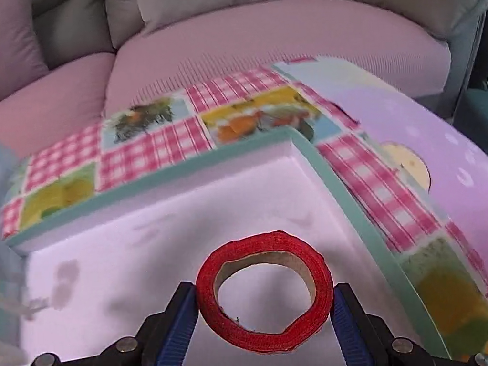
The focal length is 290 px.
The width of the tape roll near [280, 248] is 53 millimeters.
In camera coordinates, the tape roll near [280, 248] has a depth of 122 millimeters.
